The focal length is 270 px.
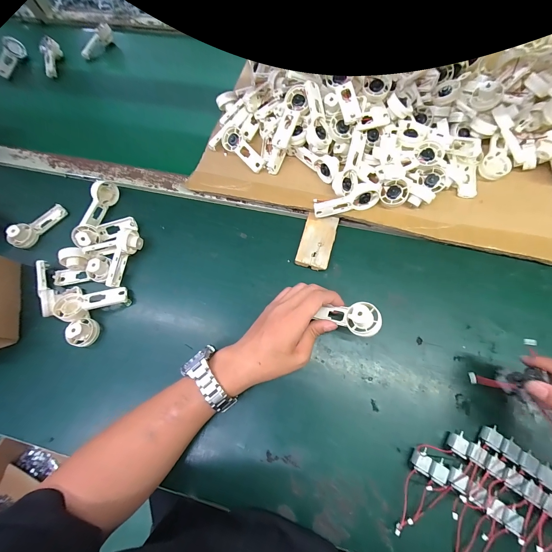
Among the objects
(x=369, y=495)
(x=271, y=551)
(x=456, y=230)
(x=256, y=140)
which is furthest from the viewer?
(x=256, y=140)

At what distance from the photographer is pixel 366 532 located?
0.298 meters

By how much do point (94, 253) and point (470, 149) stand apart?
22.95 inches

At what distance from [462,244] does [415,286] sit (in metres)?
0.093

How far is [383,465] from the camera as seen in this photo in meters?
0.317

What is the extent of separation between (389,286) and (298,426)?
0.747ft

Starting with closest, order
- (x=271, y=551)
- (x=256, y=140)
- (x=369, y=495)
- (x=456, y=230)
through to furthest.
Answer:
(x=271, y=551) → (x=369, y=495) → (x=456, y=230) → (x=256, y=140)

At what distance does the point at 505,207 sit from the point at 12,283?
76.5 centimetres

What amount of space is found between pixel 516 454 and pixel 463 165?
402 mm

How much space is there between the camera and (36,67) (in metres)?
0.678

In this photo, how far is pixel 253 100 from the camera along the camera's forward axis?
1.478 feet

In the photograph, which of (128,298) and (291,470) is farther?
(128,298)

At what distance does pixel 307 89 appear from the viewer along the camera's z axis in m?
0.383

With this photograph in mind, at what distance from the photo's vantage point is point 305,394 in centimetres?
34.8

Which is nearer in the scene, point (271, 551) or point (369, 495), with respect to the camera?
point (271, 551)

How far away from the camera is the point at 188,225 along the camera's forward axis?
43.7 cm

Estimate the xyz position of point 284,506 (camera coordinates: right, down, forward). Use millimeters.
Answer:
(10, 268, 310)

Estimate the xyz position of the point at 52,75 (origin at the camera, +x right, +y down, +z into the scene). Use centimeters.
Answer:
(-52.0, -46.7, 61.8)

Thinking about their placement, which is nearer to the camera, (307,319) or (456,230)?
(307,319)

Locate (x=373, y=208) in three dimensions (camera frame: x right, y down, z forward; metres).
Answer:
(0.149, -0.104, 0.404)

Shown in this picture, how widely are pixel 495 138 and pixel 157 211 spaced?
1.813 feet

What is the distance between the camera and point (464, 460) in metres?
0.306

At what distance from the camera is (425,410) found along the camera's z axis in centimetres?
33.4
